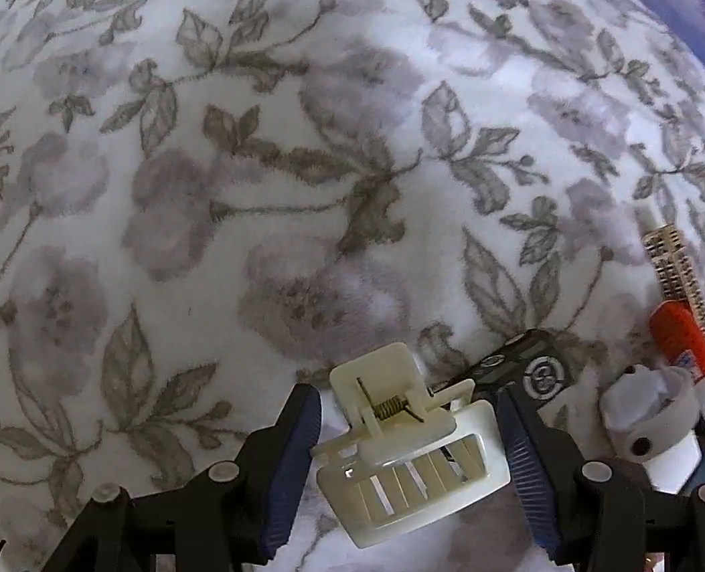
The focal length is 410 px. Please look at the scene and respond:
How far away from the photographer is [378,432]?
0.097 metres

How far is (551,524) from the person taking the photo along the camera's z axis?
0.203 feet

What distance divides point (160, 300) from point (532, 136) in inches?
8.37

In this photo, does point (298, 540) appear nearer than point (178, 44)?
Yes

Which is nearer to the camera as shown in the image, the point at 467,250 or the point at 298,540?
the point at 298,540

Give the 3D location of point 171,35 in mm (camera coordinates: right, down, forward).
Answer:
(-114, -147, 196)

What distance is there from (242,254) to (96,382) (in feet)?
0.299

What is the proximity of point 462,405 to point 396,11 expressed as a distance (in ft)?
0.761

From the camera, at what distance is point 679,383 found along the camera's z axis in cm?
15.3

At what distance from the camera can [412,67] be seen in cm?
20.8

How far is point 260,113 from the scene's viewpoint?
191 mm

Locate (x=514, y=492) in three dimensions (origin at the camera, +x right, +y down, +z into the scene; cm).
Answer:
(7.5, 9.9, 16.7)

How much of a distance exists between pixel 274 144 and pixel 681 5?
1.407ft

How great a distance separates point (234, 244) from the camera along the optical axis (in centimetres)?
17.7

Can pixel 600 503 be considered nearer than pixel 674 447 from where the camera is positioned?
Yes

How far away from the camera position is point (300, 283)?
0.177 metres

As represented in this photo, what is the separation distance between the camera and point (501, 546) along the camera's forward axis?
16.1 centimetres

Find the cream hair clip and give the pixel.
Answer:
(408, 465)
